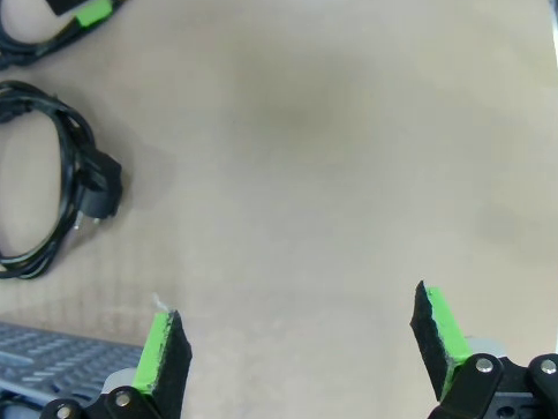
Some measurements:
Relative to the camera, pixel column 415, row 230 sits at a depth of 27.8 centimeters.
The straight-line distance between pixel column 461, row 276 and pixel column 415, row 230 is 4.8 centimeters.
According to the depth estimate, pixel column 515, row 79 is 27.4 centimeters from the camera.
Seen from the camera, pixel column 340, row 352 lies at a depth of 28.1 centimeters.
